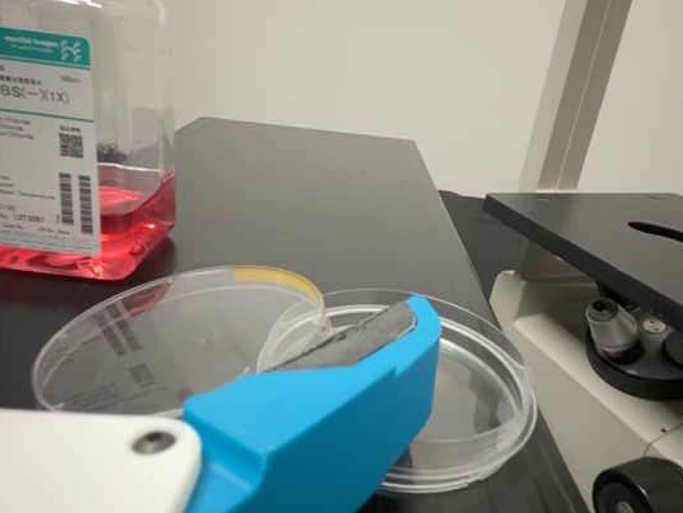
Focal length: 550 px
What's the camera depth reading for the surface at (57, 70) in centimeters? No need to be exact. Spell it out. Twenty-two centimetres.
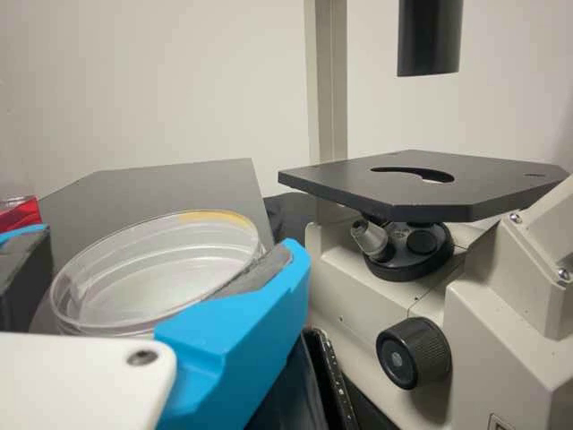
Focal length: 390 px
What's the camera depth reading for the surface at (137, 71) in centimeters? No need to be exact. Spell it out. Eighty-four centimetres.
